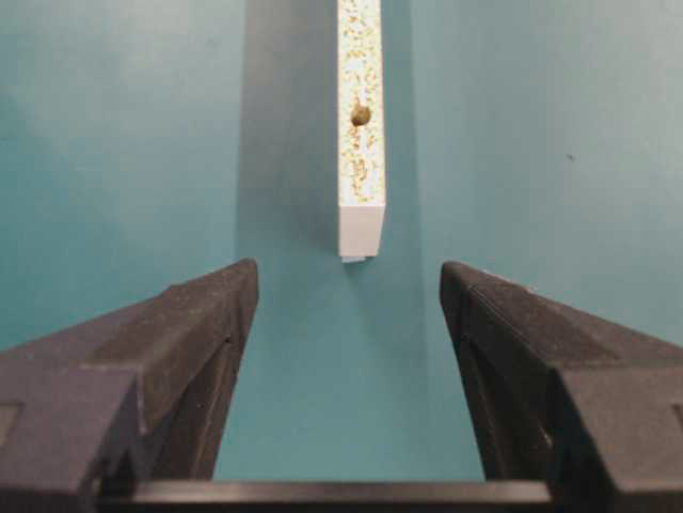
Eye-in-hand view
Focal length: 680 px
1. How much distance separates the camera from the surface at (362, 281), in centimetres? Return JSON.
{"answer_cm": 26.7}
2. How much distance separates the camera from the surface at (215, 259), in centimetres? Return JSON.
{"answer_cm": 27.0}
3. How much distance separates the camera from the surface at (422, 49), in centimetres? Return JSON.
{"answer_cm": 29.8}
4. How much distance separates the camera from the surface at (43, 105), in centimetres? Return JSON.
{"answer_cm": 29.1}
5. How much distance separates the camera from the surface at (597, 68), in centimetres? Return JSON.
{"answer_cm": 29.5}
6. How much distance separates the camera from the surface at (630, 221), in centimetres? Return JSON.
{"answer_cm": 27.5}
